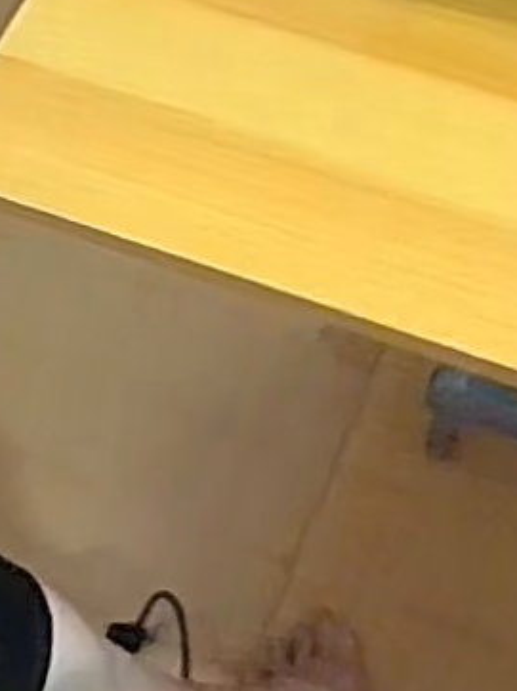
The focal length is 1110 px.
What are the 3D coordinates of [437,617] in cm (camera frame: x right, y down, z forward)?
(13.2, 20.0, 81.6)

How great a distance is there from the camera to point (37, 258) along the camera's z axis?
3.071 ft

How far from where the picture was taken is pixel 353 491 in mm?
852

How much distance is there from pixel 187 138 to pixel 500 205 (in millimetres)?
112

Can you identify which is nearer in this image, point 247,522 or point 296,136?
point 296,136

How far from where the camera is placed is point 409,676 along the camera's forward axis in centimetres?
81.3

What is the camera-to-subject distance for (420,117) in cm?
39.3

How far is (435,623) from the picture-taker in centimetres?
81.5

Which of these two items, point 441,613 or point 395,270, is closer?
point 395,270

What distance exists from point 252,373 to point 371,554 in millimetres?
167

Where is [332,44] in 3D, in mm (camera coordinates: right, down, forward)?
(28, -113, 414)

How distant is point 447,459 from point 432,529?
54mm

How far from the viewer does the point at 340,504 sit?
85.5 cm

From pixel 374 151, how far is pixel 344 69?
0.126ft

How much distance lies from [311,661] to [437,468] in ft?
0.55

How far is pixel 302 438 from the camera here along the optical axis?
34.20 inches

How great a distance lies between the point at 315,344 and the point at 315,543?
0.500 ft

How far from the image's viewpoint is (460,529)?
820mm

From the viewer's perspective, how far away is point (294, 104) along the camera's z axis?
0.40m

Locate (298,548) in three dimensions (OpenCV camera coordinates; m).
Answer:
(0.032, 0.155, 0.858)

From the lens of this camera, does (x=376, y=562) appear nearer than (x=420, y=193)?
No
